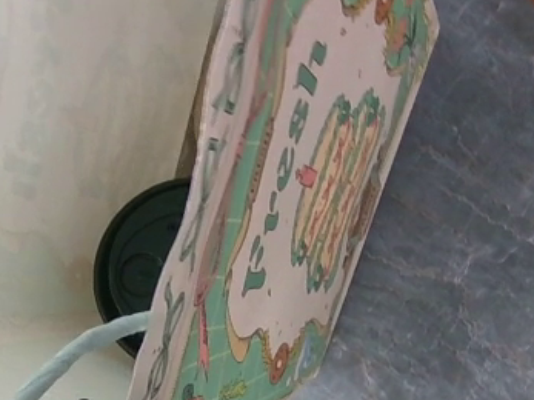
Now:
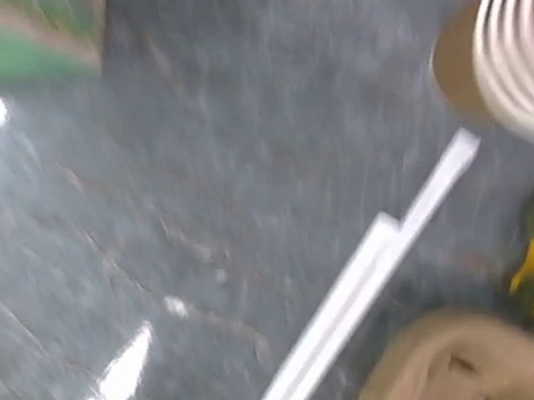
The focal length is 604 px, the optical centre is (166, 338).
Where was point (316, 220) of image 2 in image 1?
out of view
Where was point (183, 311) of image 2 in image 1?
out of view
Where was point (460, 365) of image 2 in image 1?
out of view
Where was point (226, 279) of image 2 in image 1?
out of view
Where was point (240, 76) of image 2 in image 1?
out of view
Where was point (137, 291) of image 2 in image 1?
out of view
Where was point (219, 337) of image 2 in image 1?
out of view
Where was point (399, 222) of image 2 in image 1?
out of view
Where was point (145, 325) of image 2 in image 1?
out of view
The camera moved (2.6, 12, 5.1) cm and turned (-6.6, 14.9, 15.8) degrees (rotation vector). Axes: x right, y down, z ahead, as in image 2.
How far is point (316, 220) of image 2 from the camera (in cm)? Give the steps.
Match in image 1: out of view, so can't triangulate
Estimated depth: about 36.3 cm
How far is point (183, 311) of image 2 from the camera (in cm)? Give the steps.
Match in image 1: out of view, so can't triangulate
Estimated depth: about 38.2 cm
